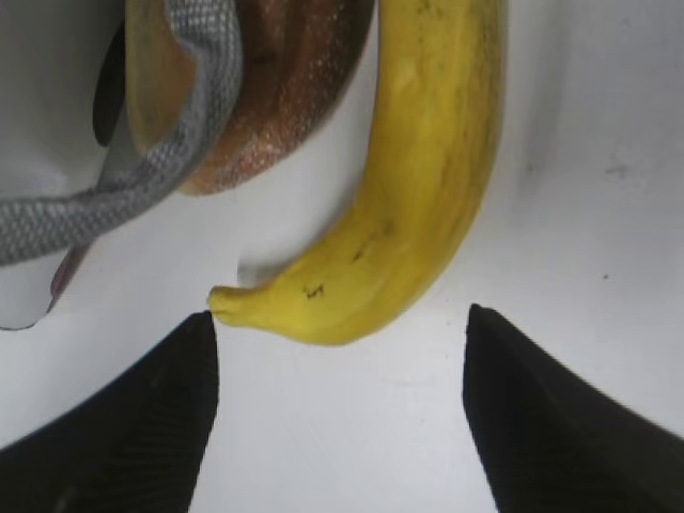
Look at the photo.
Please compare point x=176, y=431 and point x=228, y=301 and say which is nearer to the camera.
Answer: point x=176, y=431
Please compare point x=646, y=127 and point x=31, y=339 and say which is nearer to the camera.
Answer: point x=646, y=127
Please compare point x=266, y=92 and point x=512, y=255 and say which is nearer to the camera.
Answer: point x=266, y=92
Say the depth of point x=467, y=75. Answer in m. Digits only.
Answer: 0.152
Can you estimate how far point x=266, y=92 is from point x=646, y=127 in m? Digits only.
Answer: 0.122
